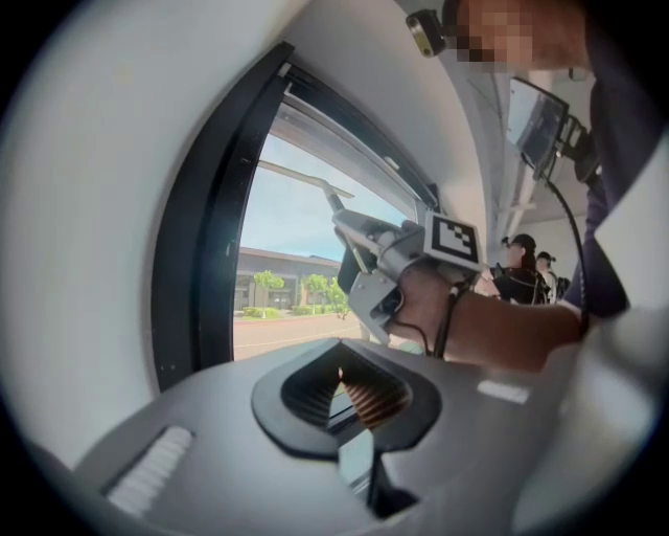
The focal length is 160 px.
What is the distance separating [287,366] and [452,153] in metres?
0.876

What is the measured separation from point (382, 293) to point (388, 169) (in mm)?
519

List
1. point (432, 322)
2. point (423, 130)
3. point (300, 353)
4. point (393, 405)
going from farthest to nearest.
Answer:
point (423, 130)
point (432, 322)
point (300, 353)
point (393, 405)

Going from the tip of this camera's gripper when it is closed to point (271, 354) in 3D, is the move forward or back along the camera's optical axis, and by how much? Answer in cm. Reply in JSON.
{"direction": "back", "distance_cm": 2.9}

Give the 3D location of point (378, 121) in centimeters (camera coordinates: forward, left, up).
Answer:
(43.5, -15.6, 50.8)

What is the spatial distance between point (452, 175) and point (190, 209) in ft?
3.311

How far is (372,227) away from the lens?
0.648 feet

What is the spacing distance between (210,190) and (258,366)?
0.732ft

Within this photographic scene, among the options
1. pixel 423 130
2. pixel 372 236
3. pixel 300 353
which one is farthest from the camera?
pixel 423 130

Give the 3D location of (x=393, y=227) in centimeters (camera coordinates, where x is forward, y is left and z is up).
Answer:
(18.4, -7.2, 4.7)

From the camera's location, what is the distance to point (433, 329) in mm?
130

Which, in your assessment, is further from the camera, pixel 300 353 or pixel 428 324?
pixel 428 324

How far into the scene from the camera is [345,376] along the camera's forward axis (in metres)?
0.097

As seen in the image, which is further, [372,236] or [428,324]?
[372,236]

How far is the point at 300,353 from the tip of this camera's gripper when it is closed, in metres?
0.038

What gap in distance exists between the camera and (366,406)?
0.261ft

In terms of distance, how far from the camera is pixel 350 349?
92mm

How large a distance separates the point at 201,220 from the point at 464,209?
4.681 ft

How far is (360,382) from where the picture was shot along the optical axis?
85 mm

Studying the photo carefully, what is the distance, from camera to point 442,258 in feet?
0.440

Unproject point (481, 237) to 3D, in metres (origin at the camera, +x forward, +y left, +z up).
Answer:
(1.301, -1.540, 0.301)

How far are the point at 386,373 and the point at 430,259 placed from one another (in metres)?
0.115

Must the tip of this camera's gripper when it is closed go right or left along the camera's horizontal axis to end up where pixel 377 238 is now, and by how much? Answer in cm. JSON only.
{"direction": "right", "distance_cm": 4.4}

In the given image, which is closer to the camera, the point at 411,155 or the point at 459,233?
the point at 459,233

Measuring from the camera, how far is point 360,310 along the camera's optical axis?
161mm

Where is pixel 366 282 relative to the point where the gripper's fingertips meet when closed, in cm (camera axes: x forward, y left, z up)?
(5.8, -2.6, 3.6)

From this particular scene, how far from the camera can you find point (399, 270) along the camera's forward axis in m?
0.146
